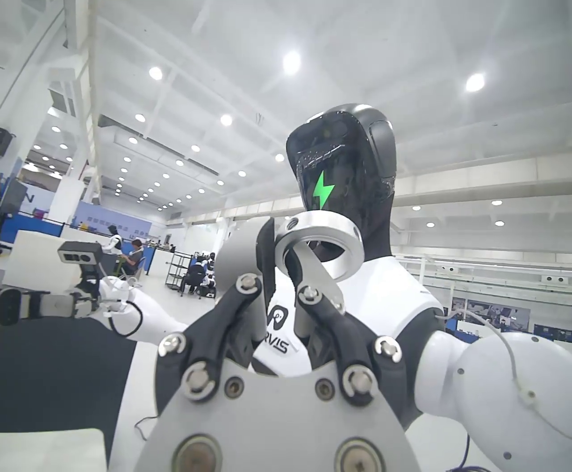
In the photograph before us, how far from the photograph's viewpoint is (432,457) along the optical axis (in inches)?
55.17

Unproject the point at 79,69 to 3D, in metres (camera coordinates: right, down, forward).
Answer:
(-4.360, -3.698, 4.179)

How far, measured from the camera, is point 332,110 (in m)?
0.30

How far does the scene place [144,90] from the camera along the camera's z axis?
5.28 m

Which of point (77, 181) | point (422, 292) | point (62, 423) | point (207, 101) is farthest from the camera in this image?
point (77, 181)

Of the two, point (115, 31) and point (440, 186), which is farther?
point (440, 186)

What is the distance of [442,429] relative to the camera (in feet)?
5.62

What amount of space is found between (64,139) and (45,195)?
6.356ft

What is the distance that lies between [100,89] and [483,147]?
10.05 metres

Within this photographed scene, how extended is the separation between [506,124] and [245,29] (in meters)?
5.85

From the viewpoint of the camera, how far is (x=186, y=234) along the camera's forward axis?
812.6 cm

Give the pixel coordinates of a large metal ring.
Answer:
(320, 244)

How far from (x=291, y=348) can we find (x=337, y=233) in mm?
186

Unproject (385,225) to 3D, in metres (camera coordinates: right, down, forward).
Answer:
(0.181, -0.024, 0.361)

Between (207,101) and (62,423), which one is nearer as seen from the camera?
(62,423)

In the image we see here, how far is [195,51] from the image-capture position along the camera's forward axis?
4.28m

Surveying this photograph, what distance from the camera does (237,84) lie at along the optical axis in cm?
484.1

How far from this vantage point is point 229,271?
0.09 meters
